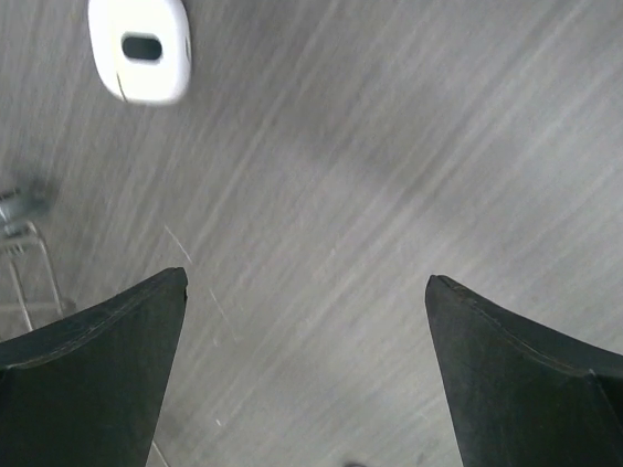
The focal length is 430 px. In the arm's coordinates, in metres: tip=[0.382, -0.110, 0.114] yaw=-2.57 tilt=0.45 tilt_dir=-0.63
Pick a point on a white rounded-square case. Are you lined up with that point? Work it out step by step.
White rounded-square case: pixel (138, 39)
Going straight down, the gripper lands at: (338, 187)
Error right in the picture ≈ -0.089 m
Error up in the picture ≈ 0.075 m
Picture right, in the arm's axes = (cos(yaw), sin(yaw)) = (cos(-2.57), sin(-2.57)) = (-0.841, -0.541)
Picture up, in the arm's axes = (-sin(yaw), cos(yaw)) = (0.541, -0.841)
Move = error right × picture right + error up × picture up = -0.089 × (-0.841, -0.541) + 0.075 × (0.541, -0.841) = (0.115, -0.015) m
Target = tip + move = (0.382, -0.110) + (0.115, -0.015) = (0.497, -0.125) m
Distance to move = √(0.115² + (-0.015)²) = 0.116 m
Lined up (within 0.02 m)? 0.116 ≥ 0.02, so no
